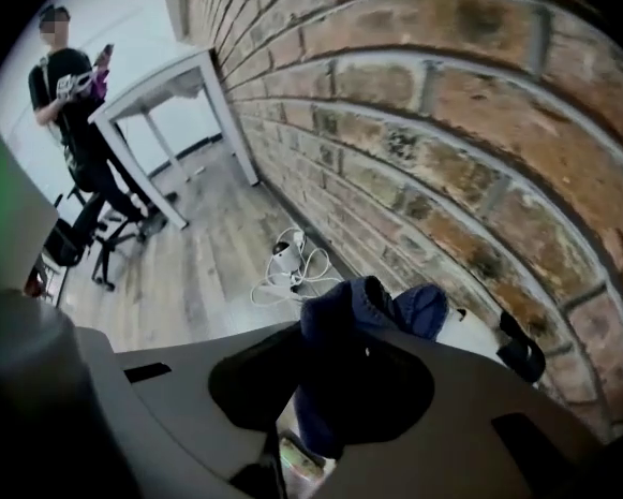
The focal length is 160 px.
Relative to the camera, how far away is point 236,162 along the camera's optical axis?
123.1cm

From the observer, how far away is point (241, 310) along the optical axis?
522 millimetres

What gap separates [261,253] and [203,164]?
1.561 meters

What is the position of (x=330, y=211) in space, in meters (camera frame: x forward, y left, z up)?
(0.367, -0.045, 0.087)

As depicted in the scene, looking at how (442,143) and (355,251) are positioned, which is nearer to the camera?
(442,143)

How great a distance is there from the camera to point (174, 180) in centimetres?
136.2

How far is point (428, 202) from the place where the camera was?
13.9 cm

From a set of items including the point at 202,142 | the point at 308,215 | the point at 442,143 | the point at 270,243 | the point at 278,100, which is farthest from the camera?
the point at 202,142

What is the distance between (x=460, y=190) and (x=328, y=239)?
0.396 metres

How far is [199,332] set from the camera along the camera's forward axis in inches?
19.59

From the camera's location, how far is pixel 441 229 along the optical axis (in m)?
0.141

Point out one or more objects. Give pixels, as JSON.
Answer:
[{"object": "white table", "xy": [176, 78]}, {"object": "person", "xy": [73, 111]}, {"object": "chair", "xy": [80, 238]}, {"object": "cloth", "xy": [364, 314]}]

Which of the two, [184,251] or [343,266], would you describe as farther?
[184,251]

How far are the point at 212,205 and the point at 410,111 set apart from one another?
109.1 cm

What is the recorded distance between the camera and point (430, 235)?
0.158 m

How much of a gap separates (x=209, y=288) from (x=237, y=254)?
177 millimetres

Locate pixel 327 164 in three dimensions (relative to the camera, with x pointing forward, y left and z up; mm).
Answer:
(263, -27, 149)

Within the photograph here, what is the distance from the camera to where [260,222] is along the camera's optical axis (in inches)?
29.19
